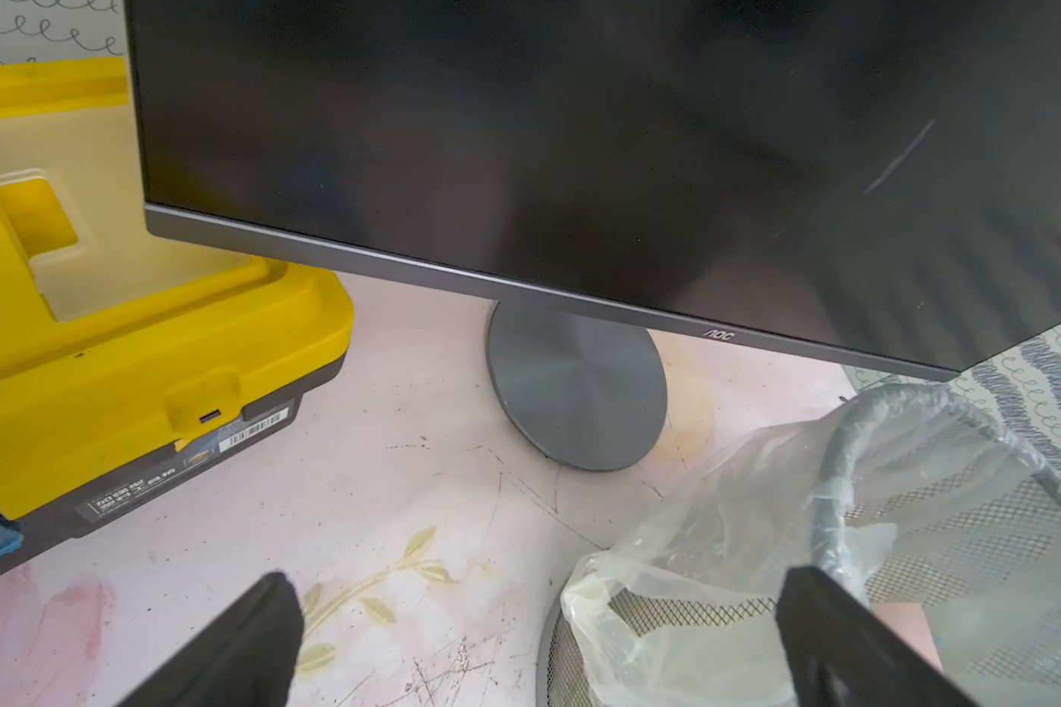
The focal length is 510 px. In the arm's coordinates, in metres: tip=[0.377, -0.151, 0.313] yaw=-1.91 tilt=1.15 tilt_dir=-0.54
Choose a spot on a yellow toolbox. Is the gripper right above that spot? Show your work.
Yellow toolbox: pixel (60, 355)
Where the gripper would land: (350, 683)
Error right in the image ≈ -0.137 m
Error up in the image ≈ 0.079 m
Image right, in the arm's axes = (cos(yaw), sin(yaw)) = (cos(-1.91), sin(-1.91)) = (-0.333, -0.943)
Image up, in the arm's axes = (-sin(yaw), cos(yaw)) = (0.943, -0.333)
Move = error right * image right + error up * image up = -0.137 * (-0.333, -0.943) + 0.079 * (0.943, -0.333) = (0.120, 0.103) m
Goal = tip + move = (0.377, -0.151) + (0.120, 0.103) = (0.497, -0.048) m
Distance to move = sqrt(0.120^2 + 0.103^2) = 0.158 m
Lined up (within 0.02 m)? 0.158 >= 0.02, so no
